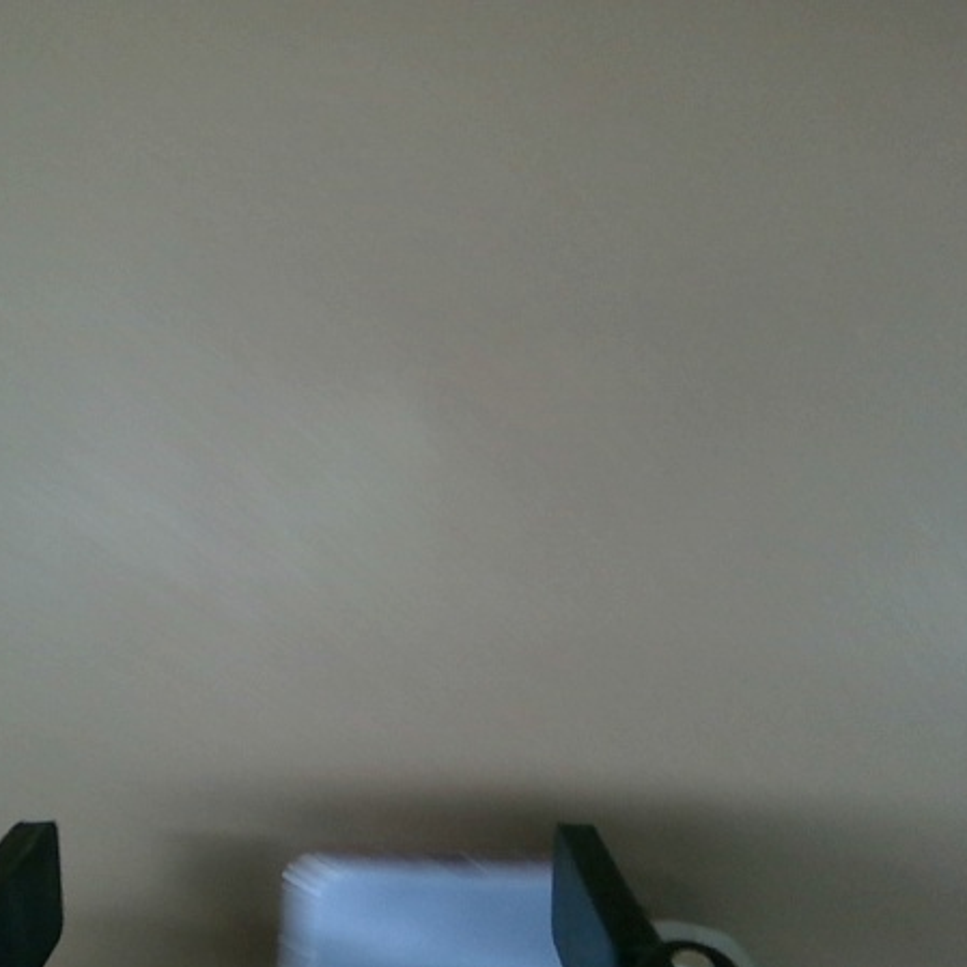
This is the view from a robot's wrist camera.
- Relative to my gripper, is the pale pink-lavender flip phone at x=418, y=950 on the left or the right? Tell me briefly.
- Right, as far as I can tell.
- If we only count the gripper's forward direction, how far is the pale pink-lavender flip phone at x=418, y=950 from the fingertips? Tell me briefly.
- Around 18 mm forward.
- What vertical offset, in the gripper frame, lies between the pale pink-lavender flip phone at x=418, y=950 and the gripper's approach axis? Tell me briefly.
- Approximately 34 mm down.
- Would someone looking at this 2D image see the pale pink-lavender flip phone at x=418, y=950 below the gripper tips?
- Yes.
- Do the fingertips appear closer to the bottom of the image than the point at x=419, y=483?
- Yes.
